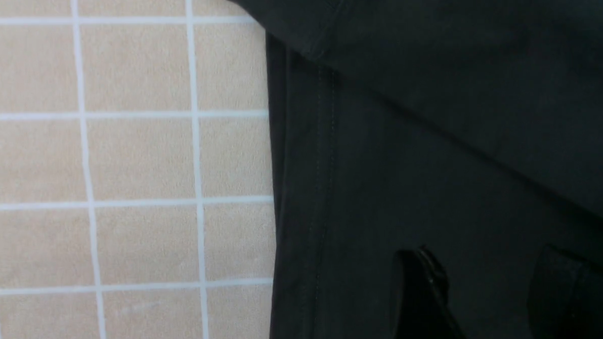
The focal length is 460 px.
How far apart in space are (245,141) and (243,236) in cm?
4.5

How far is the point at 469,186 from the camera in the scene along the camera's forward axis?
215mm

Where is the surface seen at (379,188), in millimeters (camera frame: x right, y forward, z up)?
(36, 210, -9)

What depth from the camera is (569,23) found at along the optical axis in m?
0.192

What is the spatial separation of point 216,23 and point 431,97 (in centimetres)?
10.0

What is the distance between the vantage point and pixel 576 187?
208mm

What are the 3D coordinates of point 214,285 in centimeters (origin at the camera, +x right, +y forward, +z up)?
(-4.1, 21.9, -5.5)

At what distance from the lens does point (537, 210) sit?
8.56 inches

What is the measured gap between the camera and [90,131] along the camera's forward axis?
0.206 meters

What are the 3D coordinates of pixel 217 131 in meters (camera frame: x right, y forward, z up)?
(-0.038, 0.208, 0.017)

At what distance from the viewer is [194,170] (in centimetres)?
21.0

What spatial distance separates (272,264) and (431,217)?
0.259ft

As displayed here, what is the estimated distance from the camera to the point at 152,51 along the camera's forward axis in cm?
20.3

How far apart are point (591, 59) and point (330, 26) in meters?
0.113

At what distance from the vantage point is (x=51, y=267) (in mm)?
214

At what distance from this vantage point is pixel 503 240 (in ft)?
0.715

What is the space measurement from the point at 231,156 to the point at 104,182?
58 millimetres

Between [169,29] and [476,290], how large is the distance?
0.610 feet
